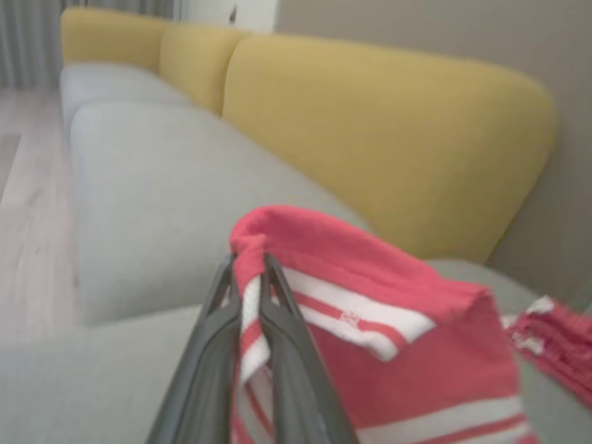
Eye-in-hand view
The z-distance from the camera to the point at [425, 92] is 70.2 centimeters.
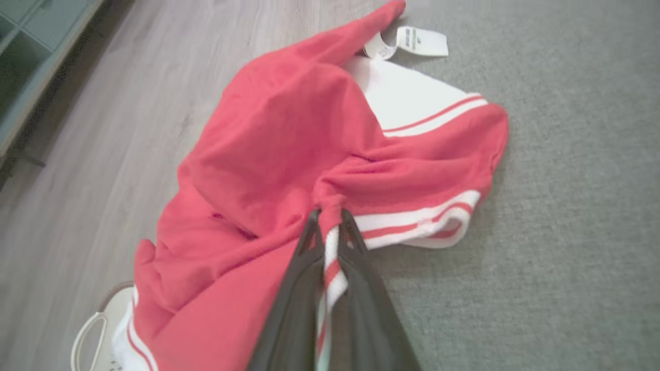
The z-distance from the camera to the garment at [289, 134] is 11.6 centimeters.
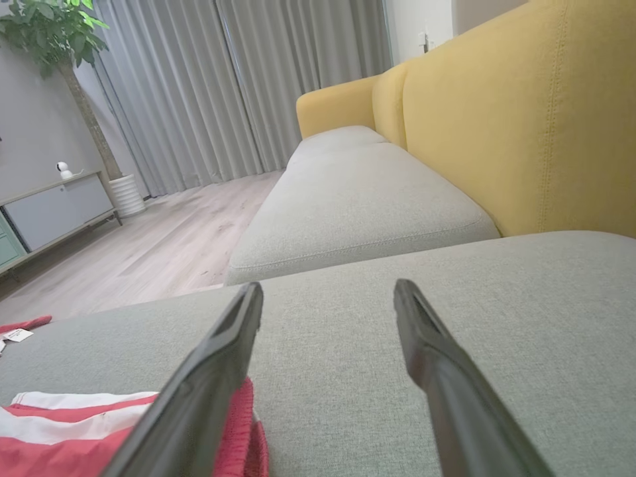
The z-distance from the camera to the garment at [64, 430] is 24.3 centimeters.
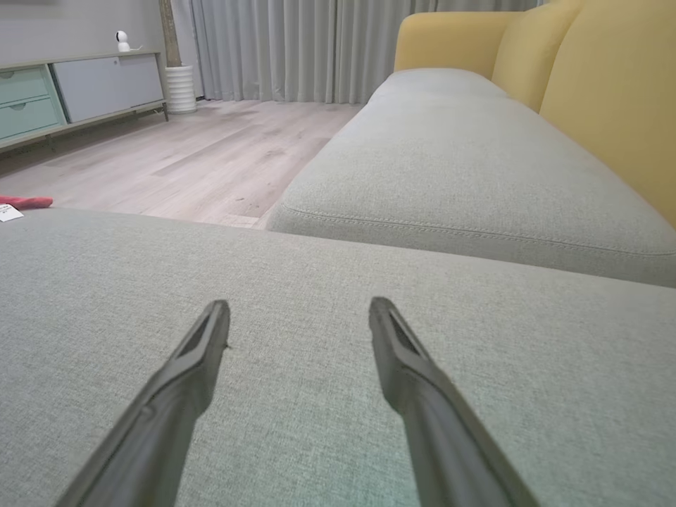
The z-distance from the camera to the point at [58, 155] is 191.6 centimeters.
